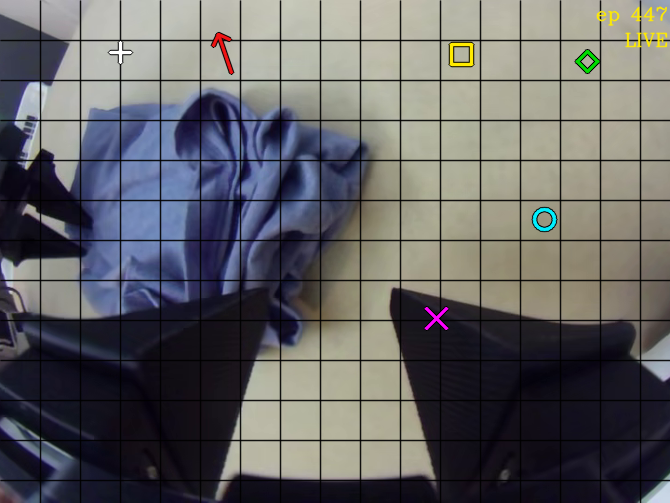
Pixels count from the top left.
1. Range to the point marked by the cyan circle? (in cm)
Approximately 14.0 centimeters.
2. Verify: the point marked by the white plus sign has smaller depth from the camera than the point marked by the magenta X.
No.
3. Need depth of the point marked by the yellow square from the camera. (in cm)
Roughly 15.0 centimeters.
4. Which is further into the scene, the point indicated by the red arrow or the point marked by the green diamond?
The point indicated by the red arrow is further.
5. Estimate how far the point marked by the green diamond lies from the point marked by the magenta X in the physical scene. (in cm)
Estimated: 18.5 centimeters.
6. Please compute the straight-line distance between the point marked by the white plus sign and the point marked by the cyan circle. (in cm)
Roughly 47.4 centimeters in a straight line.
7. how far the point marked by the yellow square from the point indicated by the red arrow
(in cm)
They're about 20.2 centimeters apart.
